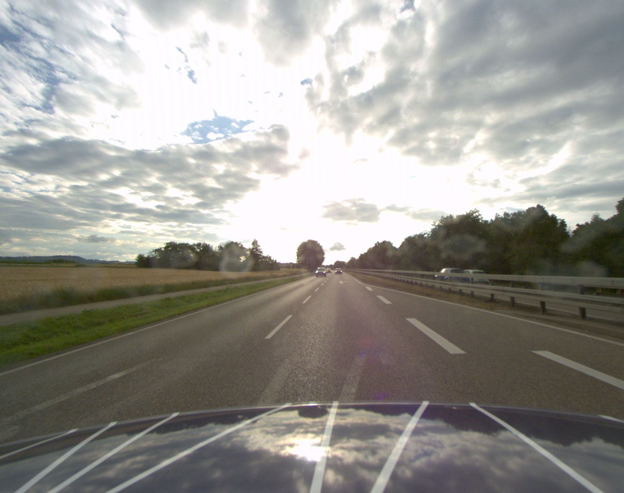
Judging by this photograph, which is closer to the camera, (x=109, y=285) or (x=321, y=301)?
(x=321, y=301)

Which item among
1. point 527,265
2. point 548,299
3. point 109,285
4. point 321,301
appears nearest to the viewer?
point 548,299

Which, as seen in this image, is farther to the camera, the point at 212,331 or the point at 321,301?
the point at 321,301

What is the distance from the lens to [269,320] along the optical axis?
8.61 m

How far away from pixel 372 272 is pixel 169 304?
1363 inches

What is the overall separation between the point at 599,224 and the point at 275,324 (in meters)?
39.2

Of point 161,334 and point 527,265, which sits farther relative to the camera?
point 527,265

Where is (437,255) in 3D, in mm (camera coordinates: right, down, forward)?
(20881, 1426, 41905)

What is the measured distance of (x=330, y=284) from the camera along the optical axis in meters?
24.7

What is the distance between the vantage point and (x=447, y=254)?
37.4m

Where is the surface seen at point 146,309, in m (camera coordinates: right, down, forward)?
(-8.80, 3.43, 15.07)

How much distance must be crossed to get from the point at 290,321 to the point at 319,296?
6.86 metres

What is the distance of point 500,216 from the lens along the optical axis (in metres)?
53.4

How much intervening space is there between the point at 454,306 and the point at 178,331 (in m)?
9.66

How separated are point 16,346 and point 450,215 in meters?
44.6

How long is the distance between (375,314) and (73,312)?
14.5 m

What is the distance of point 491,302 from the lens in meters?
10.2

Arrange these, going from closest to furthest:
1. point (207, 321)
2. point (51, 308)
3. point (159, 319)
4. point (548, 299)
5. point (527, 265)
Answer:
point (548, 299), point (207, 321), point (159, 319), point (51, 308), point (527, 265)

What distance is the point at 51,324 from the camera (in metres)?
10.8

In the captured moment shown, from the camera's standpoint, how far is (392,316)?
27.7 ft

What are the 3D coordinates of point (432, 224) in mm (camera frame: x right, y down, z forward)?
(19442, -3452, 41339)

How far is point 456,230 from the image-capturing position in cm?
3574

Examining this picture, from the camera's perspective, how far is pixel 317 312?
9816 millimetres
